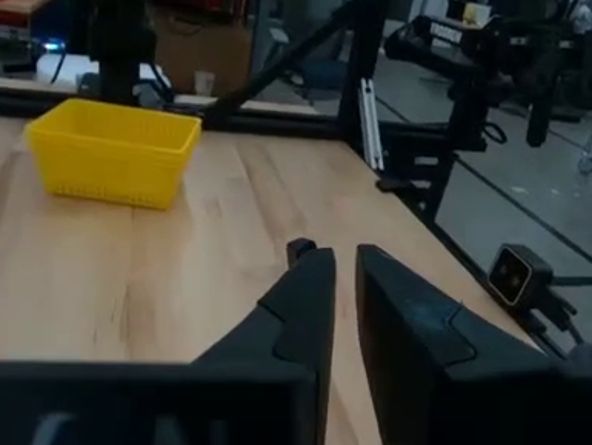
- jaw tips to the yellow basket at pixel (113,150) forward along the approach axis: 365 mm.
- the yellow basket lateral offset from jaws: Left: 199 mm.
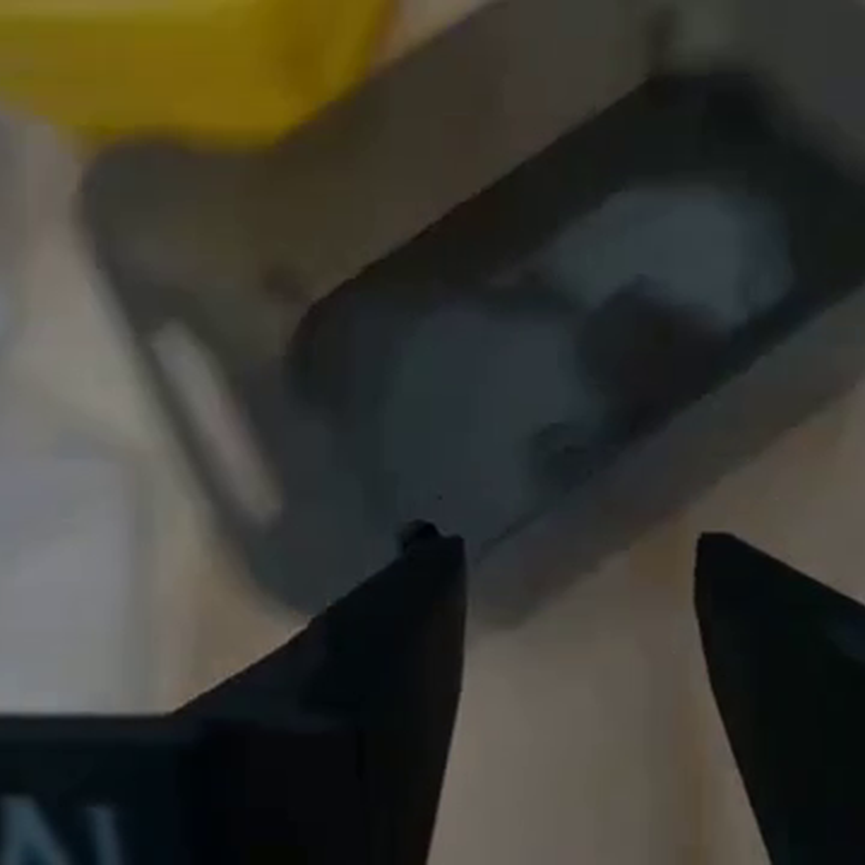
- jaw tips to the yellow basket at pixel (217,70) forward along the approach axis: 162 mm.
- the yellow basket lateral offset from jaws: Left: 104 mm.
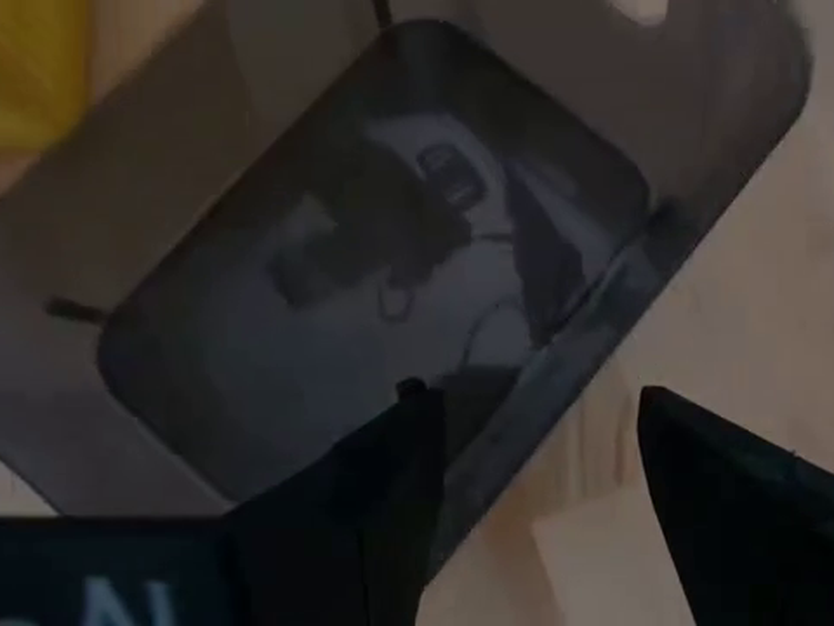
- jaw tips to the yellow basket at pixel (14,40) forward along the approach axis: 89 mm.
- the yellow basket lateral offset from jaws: Left: 158 mm.
